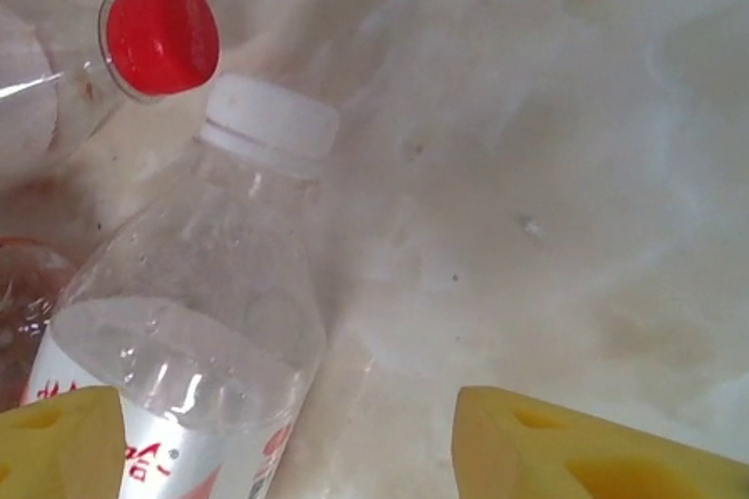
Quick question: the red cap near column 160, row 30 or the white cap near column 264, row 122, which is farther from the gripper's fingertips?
the red cap
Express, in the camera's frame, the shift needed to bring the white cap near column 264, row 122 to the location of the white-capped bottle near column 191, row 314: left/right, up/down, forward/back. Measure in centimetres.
left: 1.6 centimeters; down: 4.2 centimeters; back: 0.3 centimeters
